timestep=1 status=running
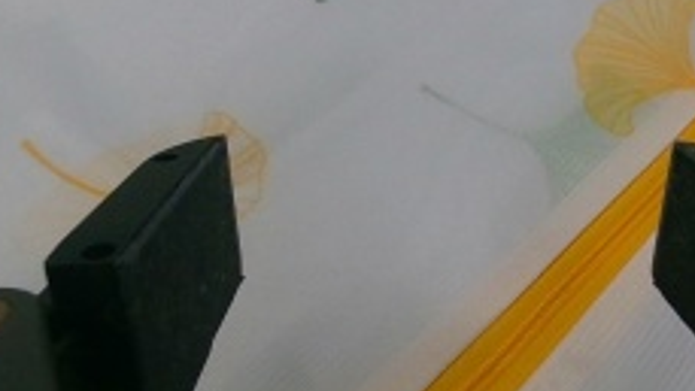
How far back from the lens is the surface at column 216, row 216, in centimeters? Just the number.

9.8

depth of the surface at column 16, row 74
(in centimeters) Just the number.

18.0

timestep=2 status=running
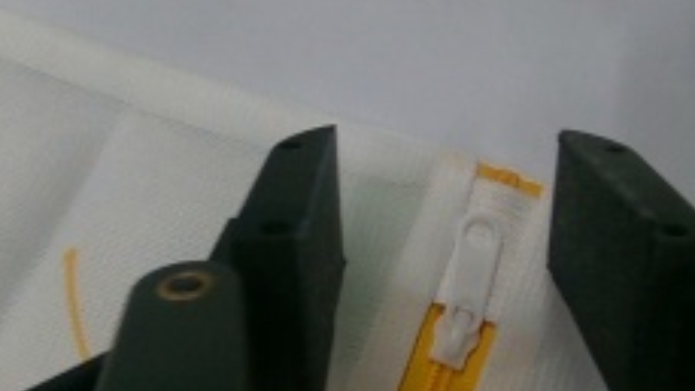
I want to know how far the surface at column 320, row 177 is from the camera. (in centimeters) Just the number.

9.0

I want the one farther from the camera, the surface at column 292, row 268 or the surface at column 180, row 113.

surface at column 180, row 113

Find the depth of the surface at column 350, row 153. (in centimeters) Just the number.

13.3

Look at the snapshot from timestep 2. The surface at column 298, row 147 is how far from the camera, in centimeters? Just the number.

9.9

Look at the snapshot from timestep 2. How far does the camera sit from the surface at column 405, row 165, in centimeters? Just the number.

13.0

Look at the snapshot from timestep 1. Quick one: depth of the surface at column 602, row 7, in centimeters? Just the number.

17.8

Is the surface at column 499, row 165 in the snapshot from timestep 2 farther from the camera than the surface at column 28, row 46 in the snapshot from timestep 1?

No

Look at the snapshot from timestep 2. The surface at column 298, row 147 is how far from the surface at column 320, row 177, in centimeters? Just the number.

1.1

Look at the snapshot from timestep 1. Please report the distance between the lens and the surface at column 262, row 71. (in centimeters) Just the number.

17.5

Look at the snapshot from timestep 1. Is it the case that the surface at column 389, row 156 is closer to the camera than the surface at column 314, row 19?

Yes

